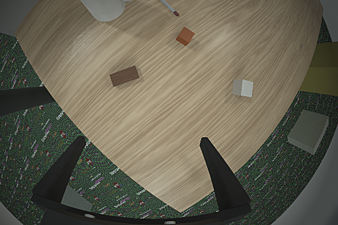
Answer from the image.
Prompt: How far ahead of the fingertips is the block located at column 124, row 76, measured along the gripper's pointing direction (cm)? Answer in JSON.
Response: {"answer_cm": 16.8}

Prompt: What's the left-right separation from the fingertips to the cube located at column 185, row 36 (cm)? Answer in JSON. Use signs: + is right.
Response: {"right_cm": 7.1}

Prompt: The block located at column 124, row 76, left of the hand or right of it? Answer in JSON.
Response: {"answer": "left"}

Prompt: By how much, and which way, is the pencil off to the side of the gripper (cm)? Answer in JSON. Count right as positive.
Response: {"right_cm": 3.6}

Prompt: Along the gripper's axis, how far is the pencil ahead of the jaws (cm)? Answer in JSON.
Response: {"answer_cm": 23.1}

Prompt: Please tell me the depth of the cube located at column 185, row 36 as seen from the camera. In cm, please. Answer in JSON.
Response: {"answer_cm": 23.5}

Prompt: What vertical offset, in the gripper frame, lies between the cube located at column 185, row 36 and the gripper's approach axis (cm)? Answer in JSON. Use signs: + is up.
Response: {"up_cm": 8.7}

